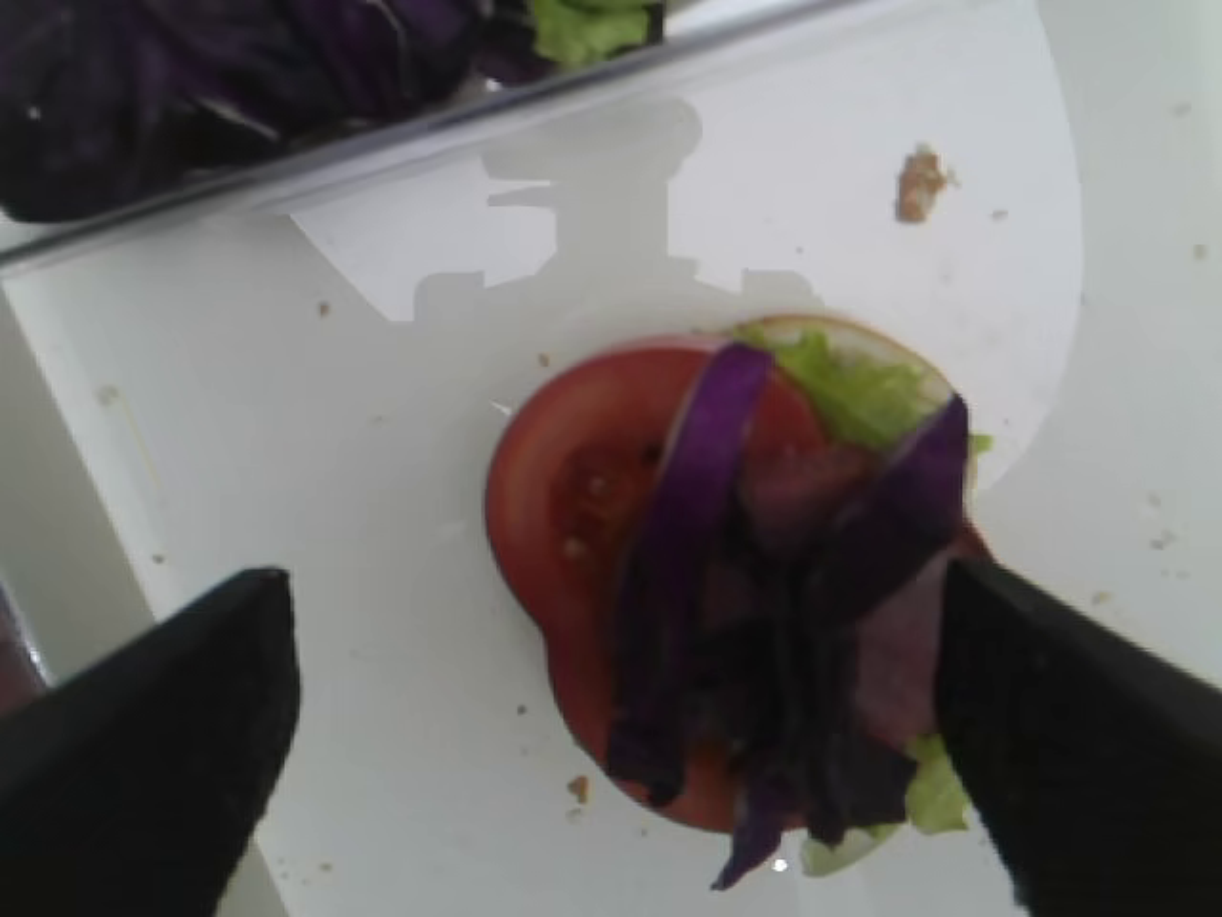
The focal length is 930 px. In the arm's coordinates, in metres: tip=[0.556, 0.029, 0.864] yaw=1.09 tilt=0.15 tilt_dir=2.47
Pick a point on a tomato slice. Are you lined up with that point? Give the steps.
Tomato slice: pixel (573, 495)
Spot straight below the gripper: (614, 564)
Offset right in the picture ≈ -0.006 m
Offset up in the picture ≈ 0.005 m
Picture right, in the arm's axes = (cos(yaw), sin(yaw)) = (cos(1.09), sin(1.09)) = (0.462, 0.887)
Picture up, in the arm's axes = (-sin(yaw), cos(yaw)) = (-0.887, 0.462)
Move = offset right * picture right + offset up * picture up = -0.006 * (0.462, 0.887) + 0.005 * (-0.887, 0.462) = (-0.007, -0.003) m
New position = tip + move = (0.556, 0.029) + (-0.007, -0.003) = (0.549, 0.026) m
Length of the move = sqrt((-0.007)^2 + (-0.003)^2) = 0.008 m
Lined up (within 0.02 m)? 0.008 < 0.02, so yes
